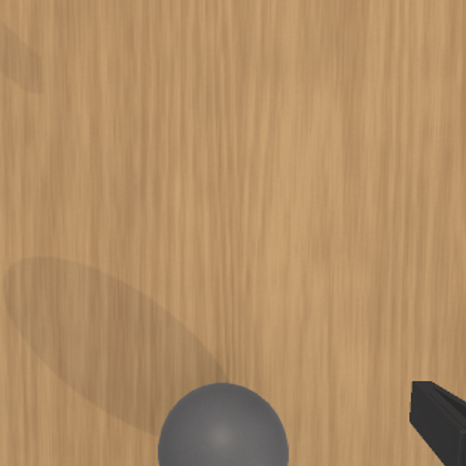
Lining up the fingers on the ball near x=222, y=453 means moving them 0.009 m to the right and 0.028 m down.
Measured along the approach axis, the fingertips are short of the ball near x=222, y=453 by 0.024 m.
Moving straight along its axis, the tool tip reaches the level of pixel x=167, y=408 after 0.065 m.
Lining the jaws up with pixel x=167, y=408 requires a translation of 0.009 m to the left and 0.033 m down.
